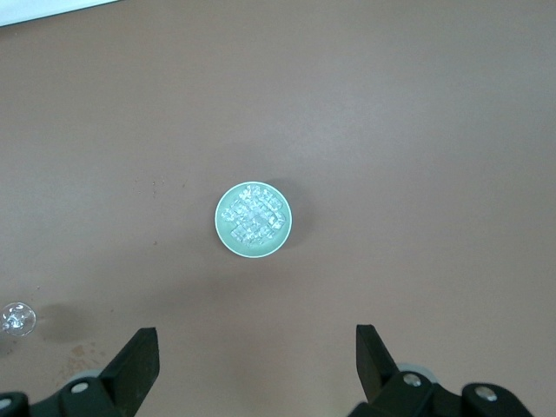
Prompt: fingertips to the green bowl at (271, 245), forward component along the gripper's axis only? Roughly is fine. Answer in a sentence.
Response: The approach-axis offset between the TCP and the green bowl is 44 centimetres.

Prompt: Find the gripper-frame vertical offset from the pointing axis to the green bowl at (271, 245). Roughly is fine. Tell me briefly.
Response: It's 6 centimetres down in the gripper's frame.

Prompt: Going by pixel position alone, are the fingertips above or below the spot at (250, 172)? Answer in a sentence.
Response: In the photo, the fingertips are below the spot at (250, 172).

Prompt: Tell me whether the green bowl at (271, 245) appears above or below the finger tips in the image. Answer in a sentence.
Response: In the image, the green bowl at (271, 245) is above the finger tips.

